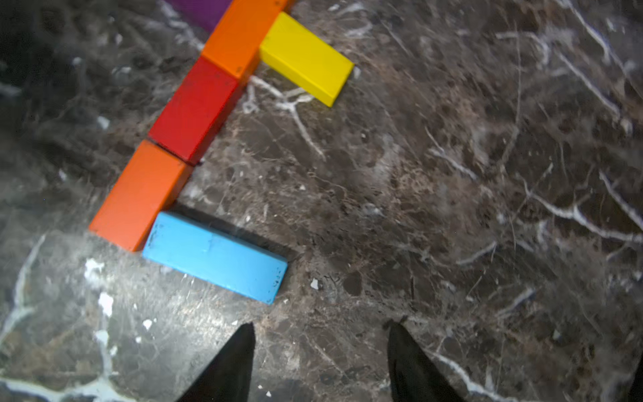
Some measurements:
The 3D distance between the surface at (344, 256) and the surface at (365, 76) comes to 133 millimeters.
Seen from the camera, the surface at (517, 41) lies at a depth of 204 millimeters.
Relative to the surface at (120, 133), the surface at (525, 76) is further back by 51 millimeters.
